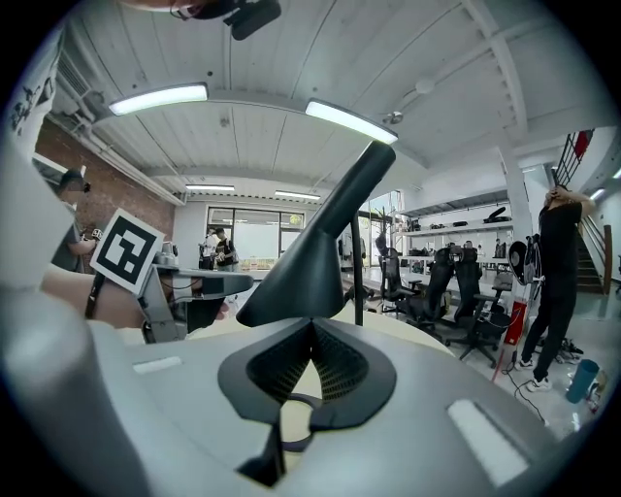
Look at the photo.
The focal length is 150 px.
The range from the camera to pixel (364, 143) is 178 cm.
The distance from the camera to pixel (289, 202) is 403 cm.
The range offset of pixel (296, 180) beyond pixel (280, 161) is 52 cm.
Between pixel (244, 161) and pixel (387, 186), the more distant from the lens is pixel (387, 186).
